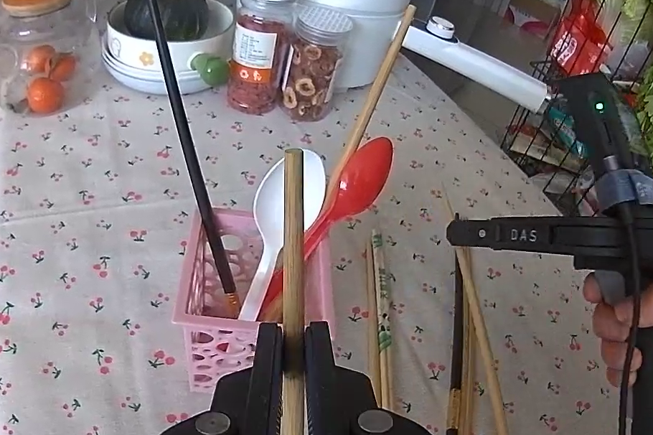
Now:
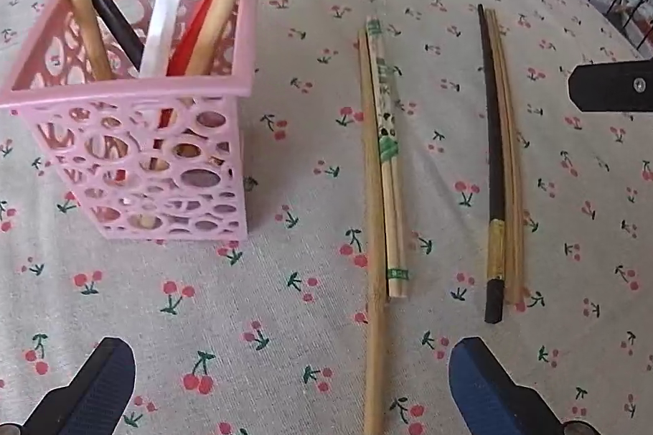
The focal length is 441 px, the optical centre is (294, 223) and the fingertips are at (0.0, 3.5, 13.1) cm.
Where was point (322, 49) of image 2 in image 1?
[340, 258]
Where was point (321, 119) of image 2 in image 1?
[339, 316]
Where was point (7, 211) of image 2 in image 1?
[104, 358]
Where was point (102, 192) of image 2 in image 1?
[209, 367]
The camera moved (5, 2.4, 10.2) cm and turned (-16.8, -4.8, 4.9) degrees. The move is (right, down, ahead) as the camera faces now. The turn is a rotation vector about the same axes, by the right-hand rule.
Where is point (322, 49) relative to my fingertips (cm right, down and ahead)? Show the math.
In image 1: (340, 258)
Lens distortion: too large to triangulate
Depth by eye ≈ 26.1 cm
Right of the camera ≈ 1.7 cm
Down from the camera ≈ -11.0 cm
Offset = (right, down, depth) - fingertips = (1.7, -11.0, 26.1) - (0.0, 3.5, 13.1) = (1.7, -14.5, 13.0) cm
Is that point where the fingertips would close? no
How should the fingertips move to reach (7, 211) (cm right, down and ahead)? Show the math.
In image 1: (104, 358)
Lens distortion: too large to triangulate
Depth by eye ≈ 19.7 cm
Right of the camera ≈ -15.2 cm
Down from the camera ≈ -0.7 cm
Offset = (right, down, depth) - fingertips = (-15.2, -0.7, 19.7) - (0.0, 3.5, 13.1) = (-15.2, -4.2, 6.6) cm
Is that point where the fingertips would close? no
